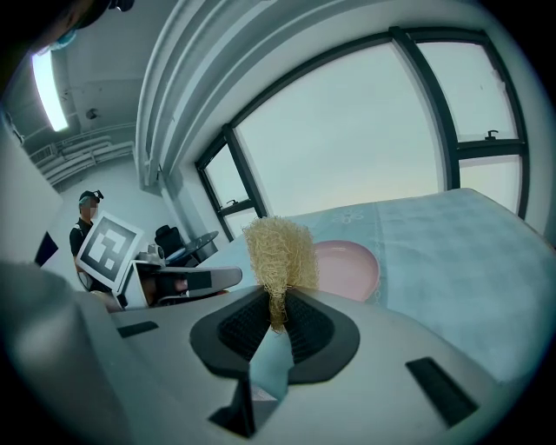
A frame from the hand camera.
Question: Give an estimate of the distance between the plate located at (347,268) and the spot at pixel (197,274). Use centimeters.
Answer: I'd say 32.1 cm.

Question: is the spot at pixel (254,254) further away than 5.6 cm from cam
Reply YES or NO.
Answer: YES

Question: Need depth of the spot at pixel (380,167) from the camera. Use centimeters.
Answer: Its depth is about 72.4 cm.

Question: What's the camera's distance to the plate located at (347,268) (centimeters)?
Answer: Approximately 29.6 cm.

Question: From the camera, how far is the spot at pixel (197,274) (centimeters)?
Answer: Depth: 12.7 cm.

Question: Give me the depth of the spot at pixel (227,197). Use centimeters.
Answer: Around 179.8 cm.

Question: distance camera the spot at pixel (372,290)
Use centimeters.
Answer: It's about 19.7 cm away.

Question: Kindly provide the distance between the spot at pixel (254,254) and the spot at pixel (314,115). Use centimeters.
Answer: That's roughly 110.3 cm.

